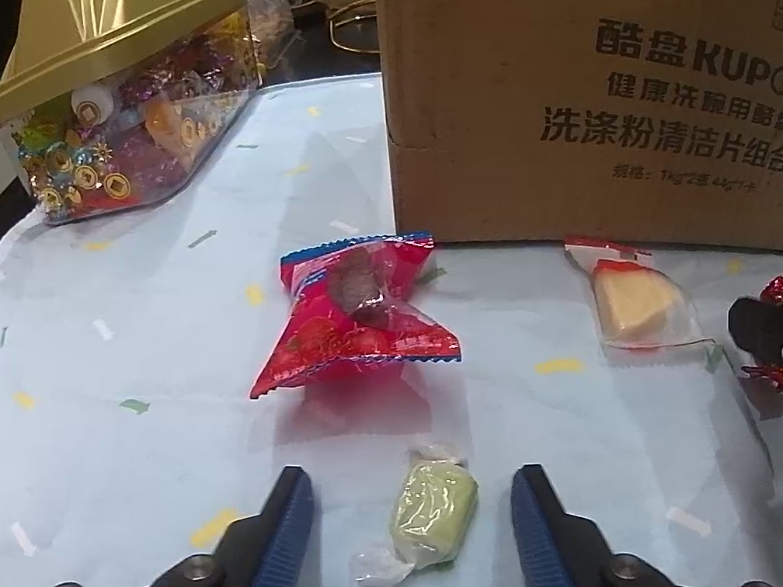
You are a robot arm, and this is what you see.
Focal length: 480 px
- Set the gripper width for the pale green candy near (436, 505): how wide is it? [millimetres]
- 19 millimetres
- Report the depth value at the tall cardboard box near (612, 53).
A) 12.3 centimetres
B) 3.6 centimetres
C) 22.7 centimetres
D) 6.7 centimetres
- A) 12.3 centimetres
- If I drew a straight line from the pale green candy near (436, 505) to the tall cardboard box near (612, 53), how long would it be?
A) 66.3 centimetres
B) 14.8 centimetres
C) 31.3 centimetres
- B) 14.8 centimetres
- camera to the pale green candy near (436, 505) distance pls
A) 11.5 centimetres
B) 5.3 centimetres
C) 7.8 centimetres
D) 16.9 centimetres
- A) 11.5 centimetres
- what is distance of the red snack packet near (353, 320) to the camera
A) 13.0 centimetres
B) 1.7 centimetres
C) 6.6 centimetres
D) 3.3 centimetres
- A) 13.0 centimetres
